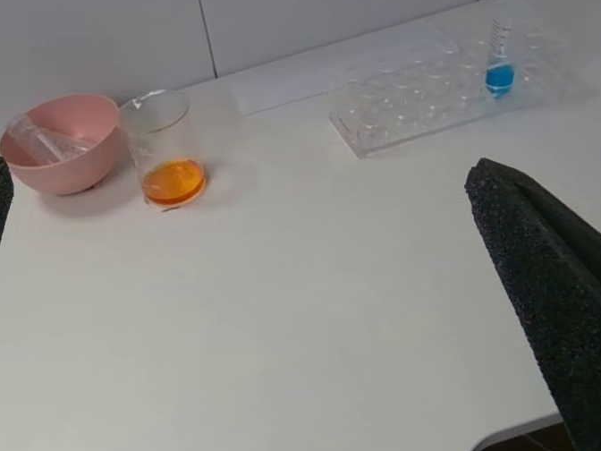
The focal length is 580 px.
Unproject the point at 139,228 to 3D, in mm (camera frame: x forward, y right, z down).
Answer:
(608, -174, 4)

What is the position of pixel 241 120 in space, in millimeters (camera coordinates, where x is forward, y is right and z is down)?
(717, -74, -132)

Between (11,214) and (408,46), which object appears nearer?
(11,214)

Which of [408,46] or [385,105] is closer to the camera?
[385,105]

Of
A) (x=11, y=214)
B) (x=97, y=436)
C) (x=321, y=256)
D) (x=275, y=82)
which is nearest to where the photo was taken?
(x=97, y=436)

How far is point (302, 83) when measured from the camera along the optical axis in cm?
75.6

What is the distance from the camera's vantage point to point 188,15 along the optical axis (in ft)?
2.401

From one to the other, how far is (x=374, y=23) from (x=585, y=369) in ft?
2.662

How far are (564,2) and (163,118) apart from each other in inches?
22.07

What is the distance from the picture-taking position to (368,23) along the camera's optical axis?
2.745 ft

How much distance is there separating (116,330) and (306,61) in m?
0.457

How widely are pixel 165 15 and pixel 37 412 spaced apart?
1.656ft

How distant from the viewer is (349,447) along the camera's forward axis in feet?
1.433

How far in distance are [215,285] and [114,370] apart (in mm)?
120

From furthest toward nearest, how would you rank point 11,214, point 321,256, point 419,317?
1. point 11,214
2. point 321,256
3. point 419,317

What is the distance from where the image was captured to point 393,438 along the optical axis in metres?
0.440

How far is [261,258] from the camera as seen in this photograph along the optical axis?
56.6 cm

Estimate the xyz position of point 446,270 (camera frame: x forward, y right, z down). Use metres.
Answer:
(0.539, 0.124, 0.038)

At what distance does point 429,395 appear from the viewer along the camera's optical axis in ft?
1.512

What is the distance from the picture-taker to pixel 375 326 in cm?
50.5

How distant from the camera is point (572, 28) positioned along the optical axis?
0.771 metres

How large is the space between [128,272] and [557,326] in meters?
0.516

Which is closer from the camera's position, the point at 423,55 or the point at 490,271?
the point at 490,271
